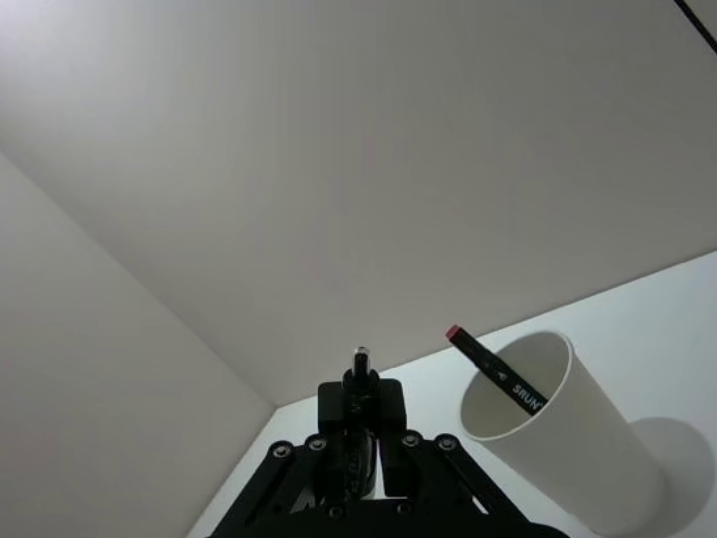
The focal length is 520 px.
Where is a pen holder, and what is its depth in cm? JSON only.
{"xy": [575, 450], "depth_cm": 29.1}
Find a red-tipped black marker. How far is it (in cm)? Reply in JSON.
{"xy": [493, 367], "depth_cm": 35.6}
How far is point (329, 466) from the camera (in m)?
0.145
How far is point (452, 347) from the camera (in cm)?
69.5
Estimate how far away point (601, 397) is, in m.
0.307
